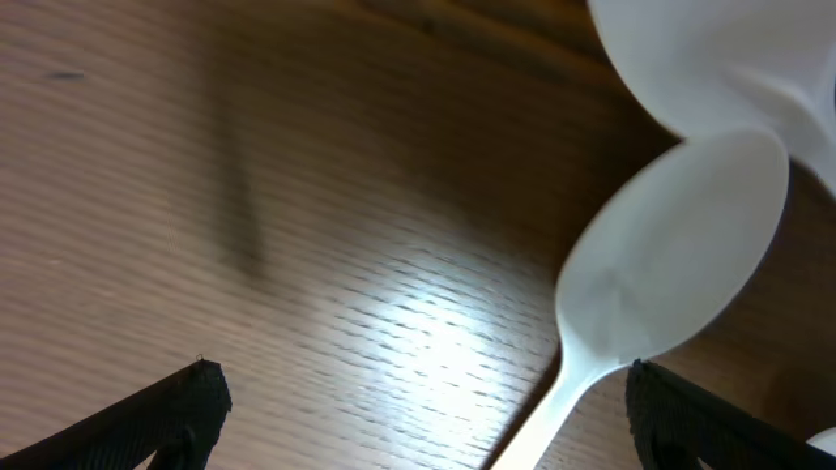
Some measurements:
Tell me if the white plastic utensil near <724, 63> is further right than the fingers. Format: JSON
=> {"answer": true}
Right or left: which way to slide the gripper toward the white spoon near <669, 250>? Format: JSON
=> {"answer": "right"}
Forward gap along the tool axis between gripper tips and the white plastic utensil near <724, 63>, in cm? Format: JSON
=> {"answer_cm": 2.6}
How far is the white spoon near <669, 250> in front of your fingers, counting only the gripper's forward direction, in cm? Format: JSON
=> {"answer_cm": 1.8}
